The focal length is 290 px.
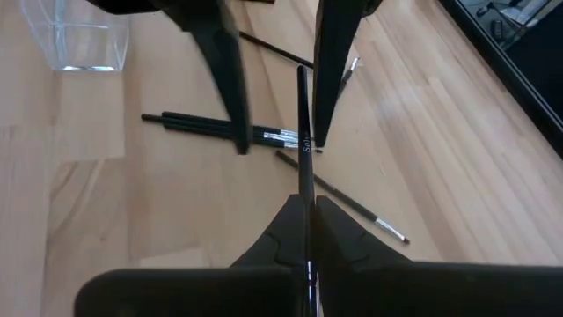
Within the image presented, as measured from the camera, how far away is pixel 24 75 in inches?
9.08

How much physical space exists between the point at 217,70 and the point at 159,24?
233 mm

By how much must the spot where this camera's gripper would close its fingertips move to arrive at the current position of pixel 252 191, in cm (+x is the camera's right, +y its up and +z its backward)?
(-3.2, -0.7, -12.8)

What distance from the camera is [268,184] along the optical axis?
0.802 feet

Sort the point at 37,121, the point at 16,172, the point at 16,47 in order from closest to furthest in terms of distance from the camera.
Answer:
the point at 16,172
the point at 37,121
the point at 16,47

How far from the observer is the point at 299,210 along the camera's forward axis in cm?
9.1

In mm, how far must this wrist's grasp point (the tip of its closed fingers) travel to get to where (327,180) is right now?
157

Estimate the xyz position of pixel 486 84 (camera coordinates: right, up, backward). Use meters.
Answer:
(0.312, 0.113, -0.425)

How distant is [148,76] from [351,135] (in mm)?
207

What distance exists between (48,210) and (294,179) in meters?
0.181

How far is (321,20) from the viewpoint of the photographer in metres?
0.112

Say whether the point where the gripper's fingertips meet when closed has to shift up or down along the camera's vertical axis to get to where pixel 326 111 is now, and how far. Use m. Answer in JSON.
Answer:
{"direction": "up", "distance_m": 0.040}

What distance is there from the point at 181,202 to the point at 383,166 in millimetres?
196

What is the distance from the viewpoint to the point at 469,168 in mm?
325

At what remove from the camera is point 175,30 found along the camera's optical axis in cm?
30.2

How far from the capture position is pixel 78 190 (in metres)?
0.200

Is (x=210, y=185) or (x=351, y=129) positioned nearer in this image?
(x=210, y=185)

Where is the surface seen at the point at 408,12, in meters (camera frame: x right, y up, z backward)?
(0.214, 0.244, -0.468)

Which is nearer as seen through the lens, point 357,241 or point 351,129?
point 357,241

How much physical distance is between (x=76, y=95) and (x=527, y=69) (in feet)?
7.670

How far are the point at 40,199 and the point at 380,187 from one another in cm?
27.3

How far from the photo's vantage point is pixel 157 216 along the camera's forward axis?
20.7cm

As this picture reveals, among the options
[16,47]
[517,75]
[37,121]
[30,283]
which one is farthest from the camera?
[517,75]

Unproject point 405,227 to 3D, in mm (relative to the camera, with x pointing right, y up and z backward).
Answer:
(116, -62, -262)

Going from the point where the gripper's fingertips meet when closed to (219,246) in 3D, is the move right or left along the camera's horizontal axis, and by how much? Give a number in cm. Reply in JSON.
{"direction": "left", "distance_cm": 5.4}

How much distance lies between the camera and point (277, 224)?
0.263 feet

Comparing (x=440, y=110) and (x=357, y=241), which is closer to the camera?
(x=357, y=241)
